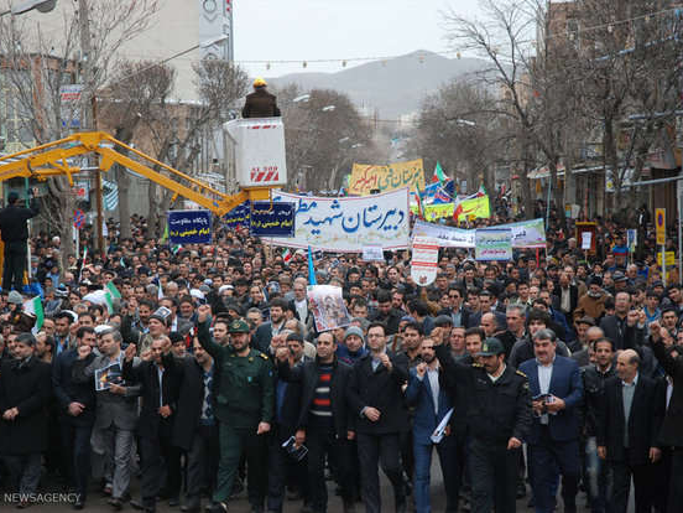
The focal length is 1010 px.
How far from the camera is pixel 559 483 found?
33.9ft

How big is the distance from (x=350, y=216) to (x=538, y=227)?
4441 millimetres

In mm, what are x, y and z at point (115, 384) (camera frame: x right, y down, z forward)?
(-2128, 1207, 9444)

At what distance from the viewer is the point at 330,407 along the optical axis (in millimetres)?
9054

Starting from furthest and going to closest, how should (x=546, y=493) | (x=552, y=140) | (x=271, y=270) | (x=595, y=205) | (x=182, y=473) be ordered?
(x=595, y=205) → (x=552, y=140) → (x=271, y=270) → (x=182, y=473) → (x=546, y=493)

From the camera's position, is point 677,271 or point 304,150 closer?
point 677,271

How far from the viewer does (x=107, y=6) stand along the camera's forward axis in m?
23.9

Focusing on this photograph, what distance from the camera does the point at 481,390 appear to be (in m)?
8.25

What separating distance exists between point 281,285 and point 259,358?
19.8 feet

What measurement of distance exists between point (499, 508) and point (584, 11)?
77.6ft

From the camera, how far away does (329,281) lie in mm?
15718

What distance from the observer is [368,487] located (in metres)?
8.72

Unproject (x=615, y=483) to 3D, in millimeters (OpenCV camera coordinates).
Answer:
(2280, 1889, 8405)

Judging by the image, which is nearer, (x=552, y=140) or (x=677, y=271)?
(x=677, y=271)

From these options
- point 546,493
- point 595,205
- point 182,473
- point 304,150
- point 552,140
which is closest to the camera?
point 546,493

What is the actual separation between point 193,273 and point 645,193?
1130 inches

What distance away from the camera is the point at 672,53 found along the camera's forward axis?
26.4 metres

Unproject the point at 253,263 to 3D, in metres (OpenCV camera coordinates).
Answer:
(-1.82, 0.14, 20.66)

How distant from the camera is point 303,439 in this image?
29.8 ft

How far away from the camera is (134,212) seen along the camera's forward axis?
5296 cm

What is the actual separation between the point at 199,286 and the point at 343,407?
24.7ft

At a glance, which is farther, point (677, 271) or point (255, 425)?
point (677, 271)

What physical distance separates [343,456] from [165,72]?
1210 inches
